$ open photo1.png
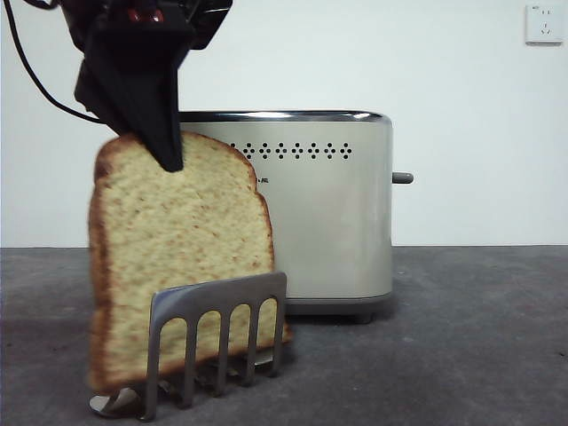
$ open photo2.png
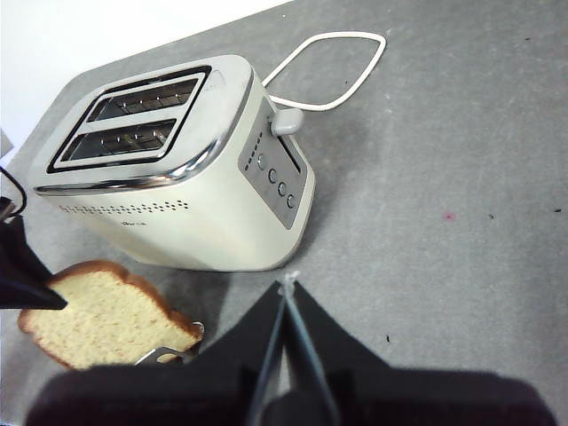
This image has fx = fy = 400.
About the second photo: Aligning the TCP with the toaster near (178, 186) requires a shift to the left.
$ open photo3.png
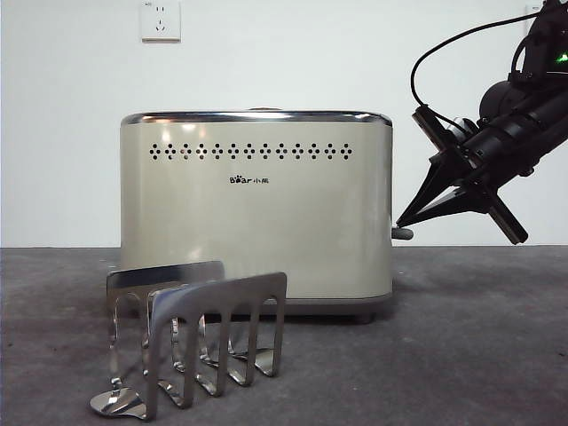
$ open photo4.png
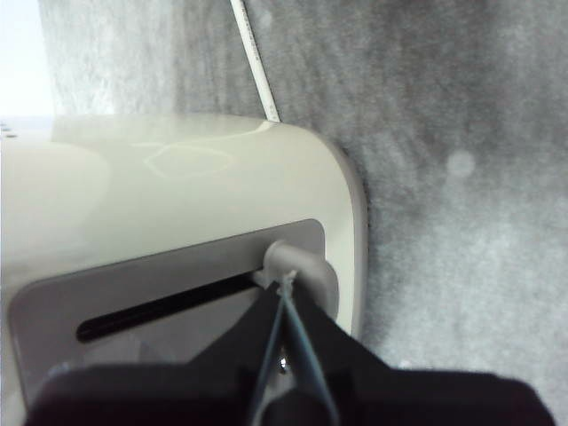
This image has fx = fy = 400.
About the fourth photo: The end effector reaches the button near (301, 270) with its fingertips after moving 0.2 centimetres to the right, 0.5 centimetres up and 1.3 centimetres forward.
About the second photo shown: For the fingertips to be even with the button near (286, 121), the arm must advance 26.1 centimetres.
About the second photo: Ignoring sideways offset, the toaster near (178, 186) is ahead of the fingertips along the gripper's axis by 19.7 centimetres.
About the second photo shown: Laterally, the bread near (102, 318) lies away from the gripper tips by 16.0 centimetres to the left.
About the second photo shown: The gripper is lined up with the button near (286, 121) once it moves 0.5 centimetres to the left and 1.8 centimetres up.
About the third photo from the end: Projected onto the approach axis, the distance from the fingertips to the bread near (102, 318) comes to 18.1 centimetres.
